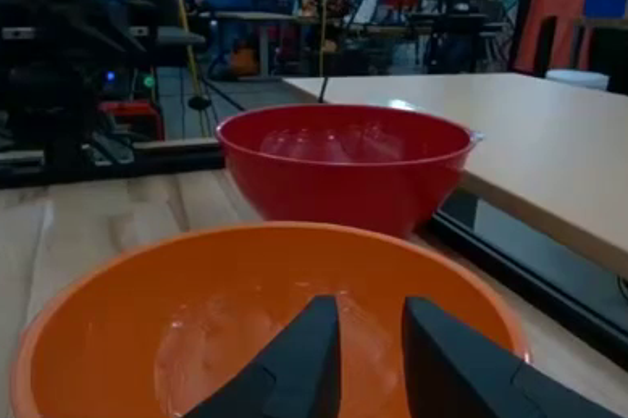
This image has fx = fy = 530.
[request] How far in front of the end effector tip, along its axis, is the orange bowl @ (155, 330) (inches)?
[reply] Approximately 6.4 in.
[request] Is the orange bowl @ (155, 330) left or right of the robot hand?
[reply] My answer: left.
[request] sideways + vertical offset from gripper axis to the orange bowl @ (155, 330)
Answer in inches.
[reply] It's 4.1 in left and 4.0 in down in the gripper's frame.
